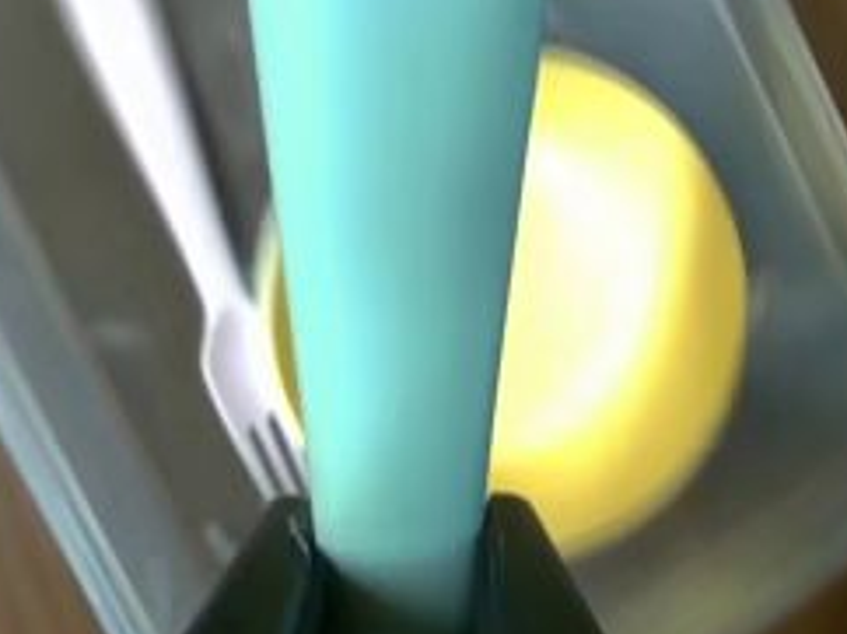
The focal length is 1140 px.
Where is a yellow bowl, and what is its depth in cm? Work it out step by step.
Location: (624, 320)
Edge pixels: (597, 545), (654, 104)
Span in the image = √((654 − 597)² + (545 − 104)²) = 445 px
Physical span ≈ 10.7 cm
Distance from the camera = focal length × physical span / span in the image = 1140 × 10.7 / 445 = 27.4 cm
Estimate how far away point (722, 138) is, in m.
0.286
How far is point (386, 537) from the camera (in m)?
0.084
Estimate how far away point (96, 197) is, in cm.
31.4
